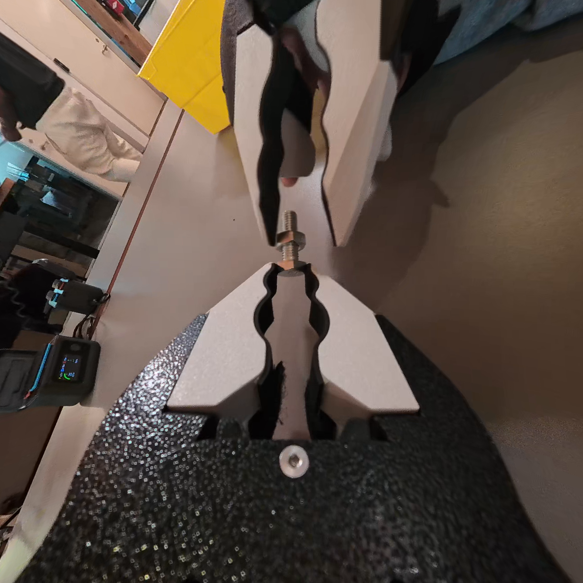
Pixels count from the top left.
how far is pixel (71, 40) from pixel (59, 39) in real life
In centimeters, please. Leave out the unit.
13.8

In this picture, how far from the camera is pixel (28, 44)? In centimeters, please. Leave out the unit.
285.8

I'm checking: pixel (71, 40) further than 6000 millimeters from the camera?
No

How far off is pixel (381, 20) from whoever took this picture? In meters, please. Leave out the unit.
0.083

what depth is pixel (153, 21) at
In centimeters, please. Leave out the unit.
312.6

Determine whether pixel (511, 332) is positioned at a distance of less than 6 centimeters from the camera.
No

